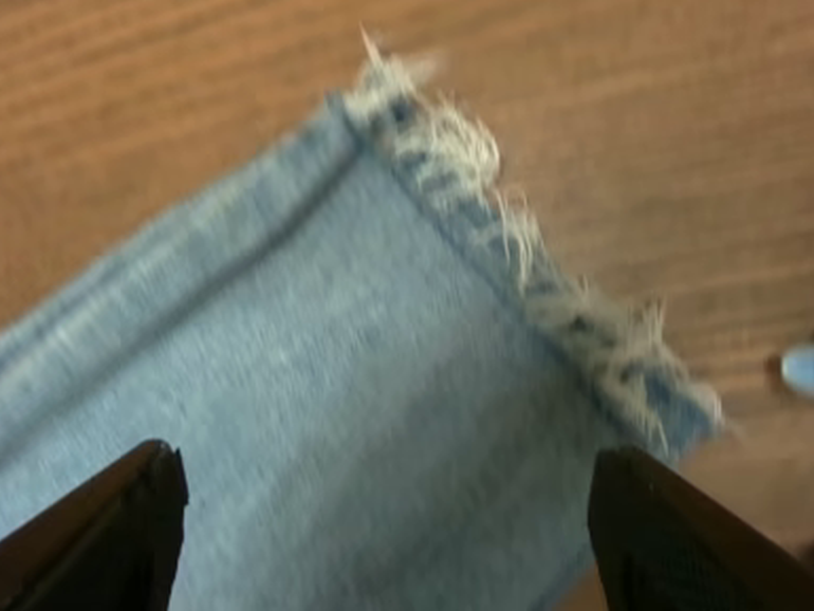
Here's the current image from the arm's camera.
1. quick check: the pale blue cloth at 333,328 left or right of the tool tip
left
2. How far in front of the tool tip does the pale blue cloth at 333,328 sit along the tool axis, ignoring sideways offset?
8.2 cm
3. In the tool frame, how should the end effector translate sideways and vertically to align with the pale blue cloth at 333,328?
1.4 cm to the left, 2.9 cm down
